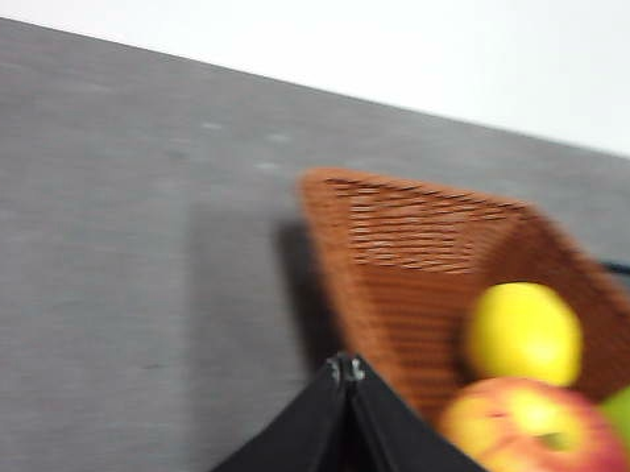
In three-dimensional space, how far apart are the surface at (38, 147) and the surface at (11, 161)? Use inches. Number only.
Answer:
1.2
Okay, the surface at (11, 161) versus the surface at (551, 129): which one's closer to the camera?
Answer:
surface at (11, 161)
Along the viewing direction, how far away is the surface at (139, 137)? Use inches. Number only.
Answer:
20.0
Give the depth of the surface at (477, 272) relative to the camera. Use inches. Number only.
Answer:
17.4
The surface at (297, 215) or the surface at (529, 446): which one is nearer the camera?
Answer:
surface at (529, 446)
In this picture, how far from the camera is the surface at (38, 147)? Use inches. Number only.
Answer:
17.7
